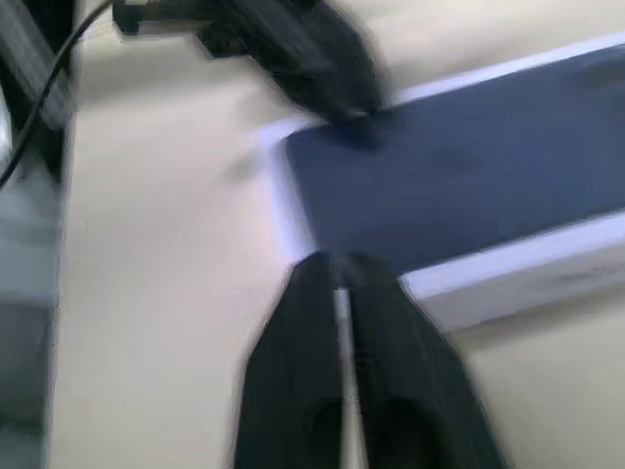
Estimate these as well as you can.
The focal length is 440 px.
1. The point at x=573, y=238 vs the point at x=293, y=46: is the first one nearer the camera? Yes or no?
Yes.
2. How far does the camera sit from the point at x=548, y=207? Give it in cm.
12.4 cm.
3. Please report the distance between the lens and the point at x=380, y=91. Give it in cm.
16.2 cm.
